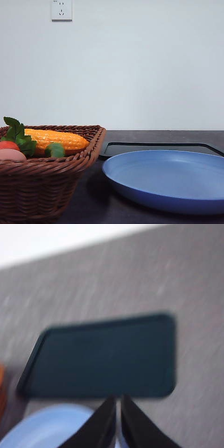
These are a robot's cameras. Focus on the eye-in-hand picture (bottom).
Could you check which is nearer to the camera, the plate at pixel 44,437 or point 39,362?
That's the plate at pixel 44,437.
Estimate the real-world distance between the plate at pixel 44,437 and point 103,249.
Close to 48.1 cm.
Does the camera see point 145,419 from a shorter distance than point 103,249? Return a boolean.
true
whether point 86,338 is farther from the viewer than point 26,303
Return a boolean.
false
How long would a straight line from point 26,303 to point 86,338 be?
Roughly 24.1 cm in a straight line.
Work out how far point 145,419 is from point 47,343.
41.1 cm or so.
Can you see whether point 156,375 or point 47,343 is farther from the camera?
The farther one is point 47,343.
how far is it point 156,375 to point 39,362
Somewhere around 21.7 cm.
